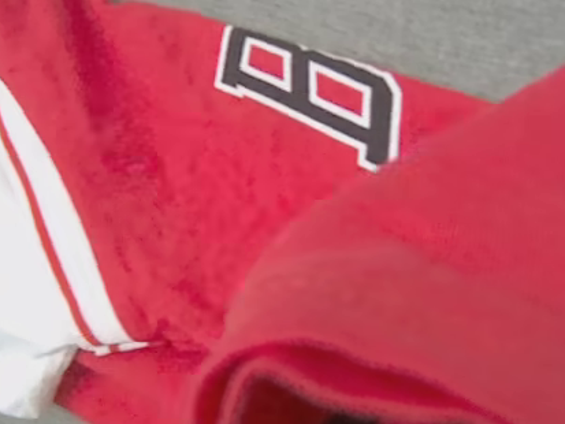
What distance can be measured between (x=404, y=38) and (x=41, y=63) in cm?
11.7

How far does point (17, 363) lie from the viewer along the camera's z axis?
218 mm

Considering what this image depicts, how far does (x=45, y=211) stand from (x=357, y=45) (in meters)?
0.109

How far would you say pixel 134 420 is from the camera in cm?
21.3

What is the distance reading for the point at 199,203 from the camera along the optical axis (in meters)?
0.210

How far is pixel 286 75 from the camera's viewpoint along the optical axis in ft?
0.681

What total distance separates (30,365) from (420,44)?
0.158m

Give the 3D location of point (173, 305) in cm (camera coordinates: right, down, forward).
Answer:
(-3.4, 2.8, 20.3)

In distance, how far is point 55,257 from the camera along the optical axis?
0.211 metres

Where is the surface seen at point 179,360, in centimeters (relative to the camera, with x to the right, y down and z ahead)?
(-3.3, 4.6, 20.7)

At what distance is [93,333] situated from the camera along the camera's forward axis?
20.5 cm

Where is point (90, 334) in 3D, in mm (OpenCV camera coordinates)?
(-60, 38, 206)

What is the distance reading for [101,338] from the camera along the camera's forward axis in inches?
8.06

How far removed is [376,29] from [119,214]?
0.097m

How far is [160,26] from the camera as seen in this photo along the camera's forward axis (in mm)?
228

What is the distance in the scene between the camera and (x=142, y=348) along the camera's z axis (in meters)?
0.209
